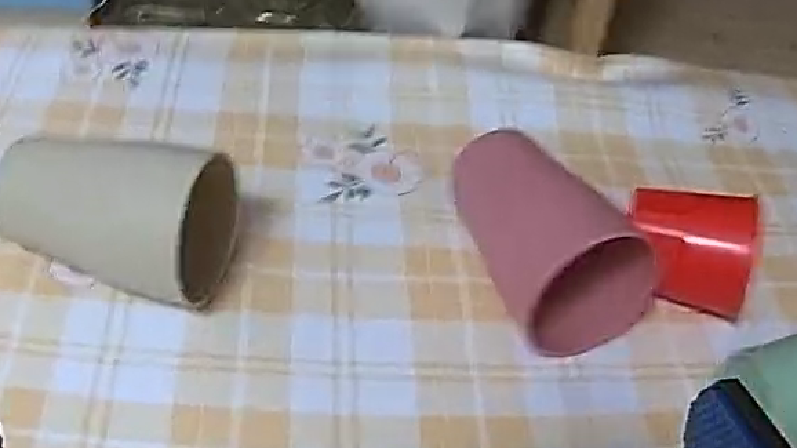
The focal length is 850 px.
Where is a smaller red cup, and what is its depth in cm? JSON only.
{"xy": [706, 241], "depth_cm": 37.9}
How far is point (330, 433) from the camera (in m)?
0.341
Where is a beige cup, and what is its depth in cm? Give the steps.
Position in the image: (133, 217)
Edges: (104, 281), (124, 142)
Size in the image = √((124 − 104)² + (281 − 142)²) = 140 px
Physical size ≈ 6.2 cm
Depth = focal length × physical size / size in the image = 850 × 6.2 / 140 = 37.6 cm
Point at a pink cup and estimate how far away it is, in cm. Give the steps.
Position in the image: (600, 291)
Edges: (504, 130), (610, 339)
Size in the image = √((610 − 504)² + (339 − 130)²) = 234 px
Physical size ≈ 11.6 cm
Depth = focal length × physical size / size in the image = 850 × 11.6 / 234 = 42.1 cm
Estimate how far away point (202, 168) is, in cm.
35.8
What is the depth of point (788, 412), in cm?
30.6
